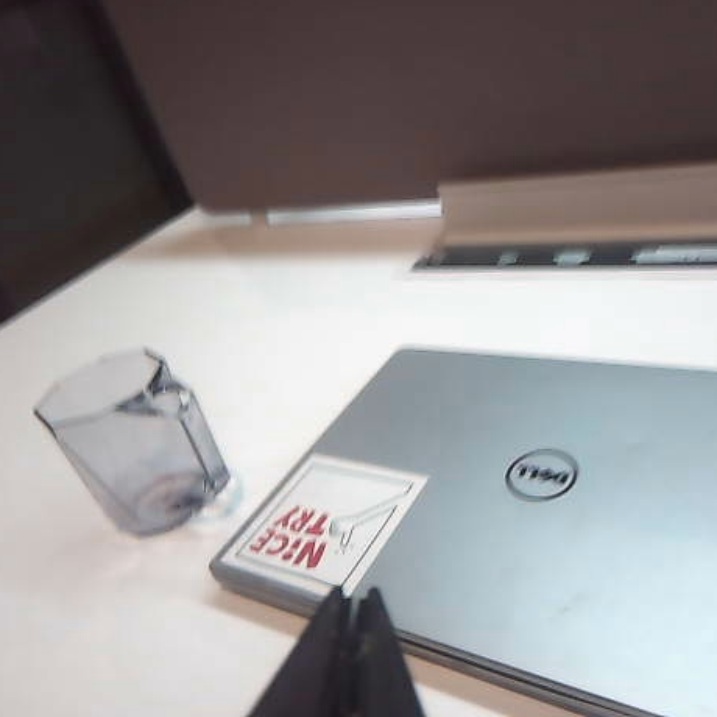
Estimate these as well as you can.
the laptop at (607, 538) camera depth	348 millimeters
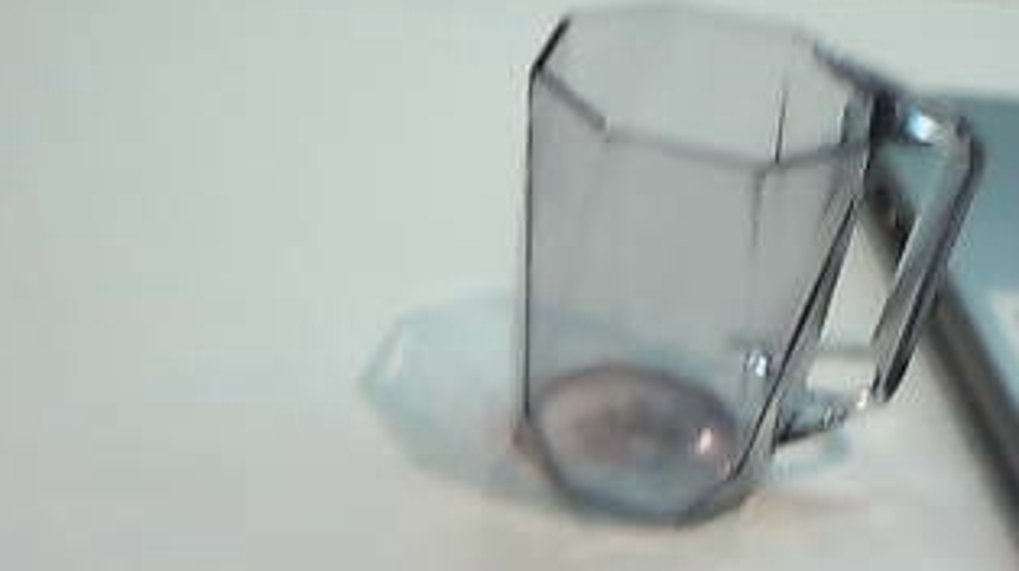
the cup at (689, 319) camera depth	320 millimeters
